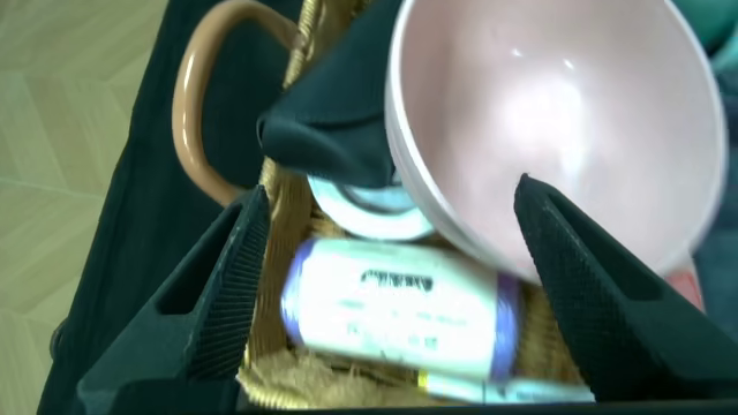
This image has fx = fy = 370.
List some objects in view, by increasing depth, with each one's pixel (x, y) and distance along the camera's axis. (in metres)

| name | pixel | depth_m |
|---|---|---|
| brown mug | [195, 68] | 0.166 |
| white cylindrical container | [432, 309] | 0.174 |
| pink bowl | [616, 106] | 0.180 |
| black fabric | [329, 125] | 0.181 |
| black fabric | [716, 261] | 0.182 |
| white cylindrical container | [516, 391] | 0.201 |
| wicker basket | [273, 374] | 0.202 |
| white tape roll | [388, 213] | 0.218 |
| black fabric | [152, 214] | 0.304 |

